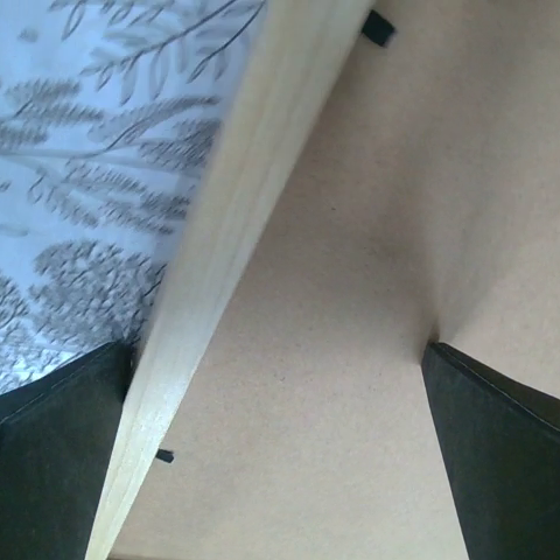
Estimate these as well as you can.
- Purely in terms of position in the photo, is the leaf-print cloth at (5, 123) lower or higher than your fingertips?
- higher
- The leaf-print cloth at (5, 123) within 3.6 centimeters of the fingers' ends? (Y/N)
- N
